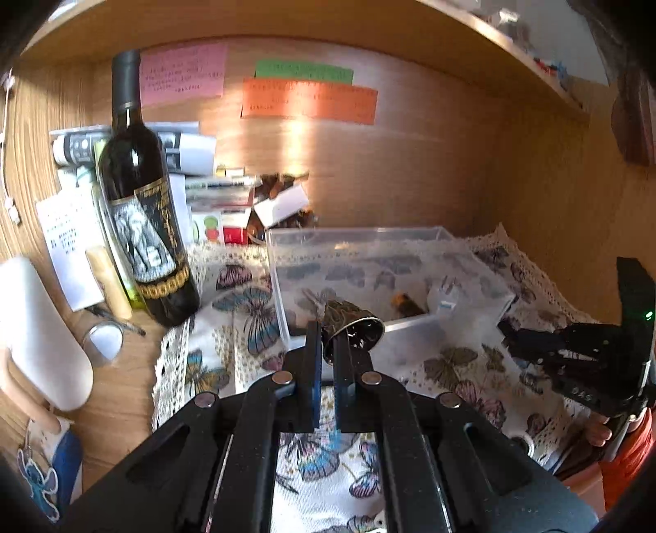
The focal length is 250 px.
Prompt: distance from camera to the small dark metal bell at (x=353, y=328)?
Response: 4.9 inches.

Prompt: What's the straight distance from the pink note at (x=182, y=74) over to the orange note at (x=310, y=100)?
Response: 7.9 inches.

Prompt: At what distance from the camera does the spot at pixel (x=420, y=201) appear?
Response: 18.5 inches.

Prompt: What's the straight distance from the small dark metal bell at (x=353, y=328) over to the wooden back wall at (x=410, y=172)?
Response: 15.4 inches.

